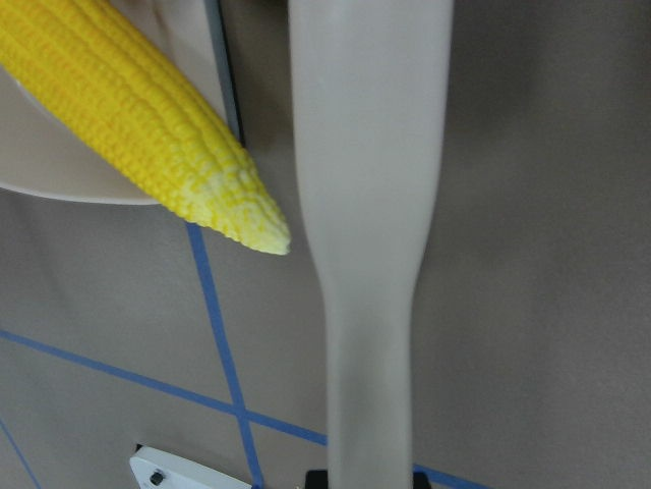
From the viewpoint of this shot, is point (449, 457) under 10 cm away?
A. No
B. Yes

A

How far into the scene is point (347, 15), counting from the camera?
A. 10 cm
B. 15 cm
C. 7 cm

A

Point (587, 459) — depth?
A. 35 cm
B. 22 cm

B

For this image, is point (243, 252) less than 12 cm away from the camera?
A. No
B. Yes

A

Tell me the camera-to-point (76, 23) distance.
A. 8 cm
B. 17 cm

B

